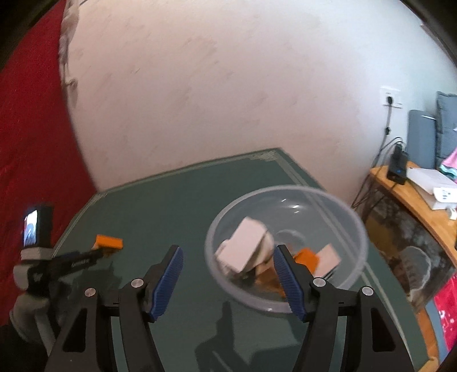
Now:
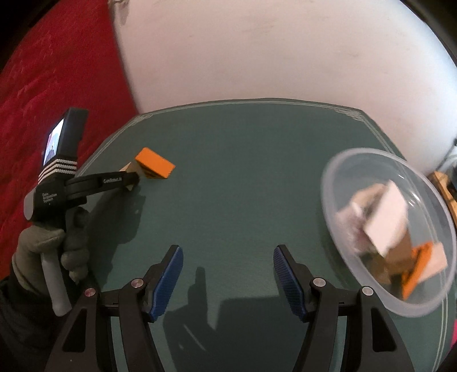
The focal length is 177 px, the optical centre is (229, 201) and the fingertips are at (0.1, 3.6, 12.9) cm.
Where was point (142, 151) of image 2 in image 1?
[97, 236]
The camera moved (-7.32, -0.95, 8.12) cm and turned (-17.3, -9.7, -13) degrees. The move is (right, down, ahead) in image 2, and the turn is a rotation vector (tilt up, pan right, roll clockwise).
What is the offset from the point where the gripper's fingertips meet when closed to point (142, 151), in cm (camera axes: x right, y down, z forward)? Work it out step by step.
Same point in image 1: (97, 236)
Lens distortion: too large to triangulate
Depth ≈ 23.9 cm
Right of the camera ≈ -13.3 cm
Down from the camera ≈ -7.6 cm
From the fingertips = (right, down, depth) - fingertips = (-13.3, -7.6, 23.9) - (0.1, 3.6, 12.9) = (-13.4, -11.2, 11.0) cm
Between the fingers? no
